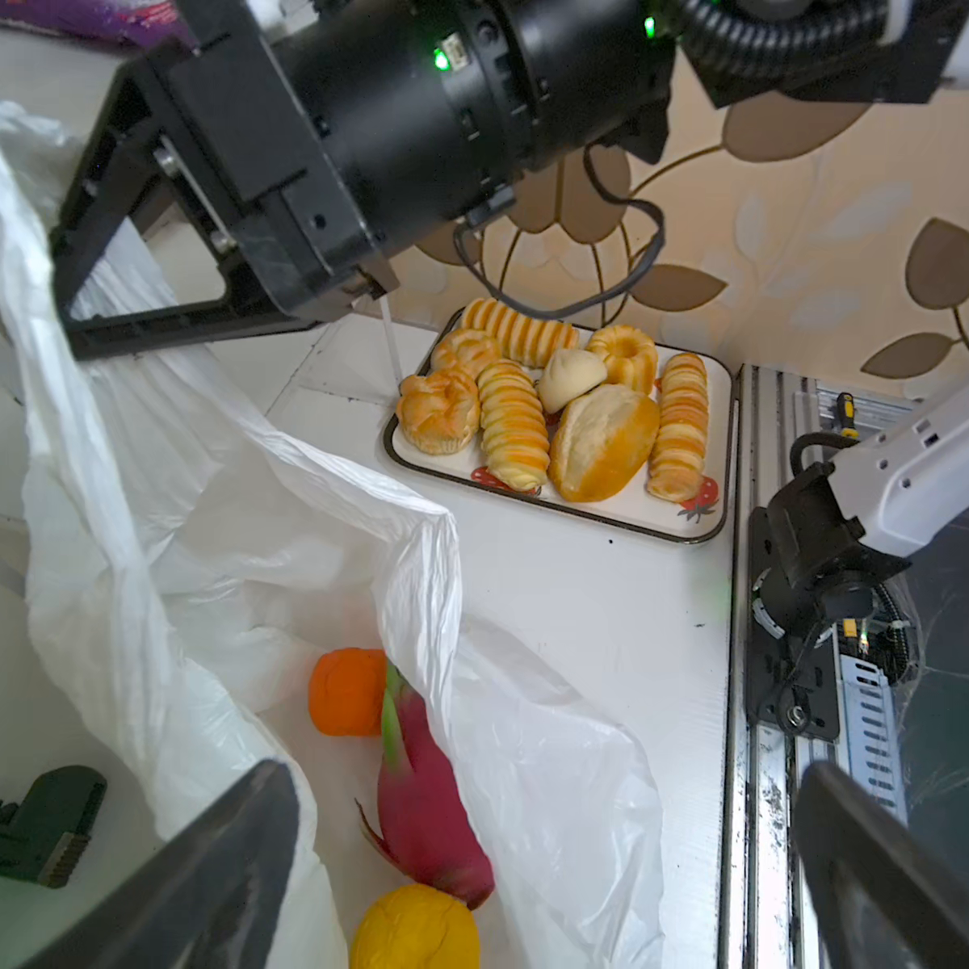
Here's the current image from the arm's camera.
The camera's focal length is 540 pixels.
[request] Would the yellow pear at pixel 417,931 have to move left to line up with the gripper?
[reply] No.
[request] Does 20 centimeters of forward motion overshoot the yellow pear at pixel 417,931, in terms of where the gripper's fingertips end up?
[reply] Yes.
[request] jaws left of the pink dragon fruit at pixel 425,806?
[reply] No.
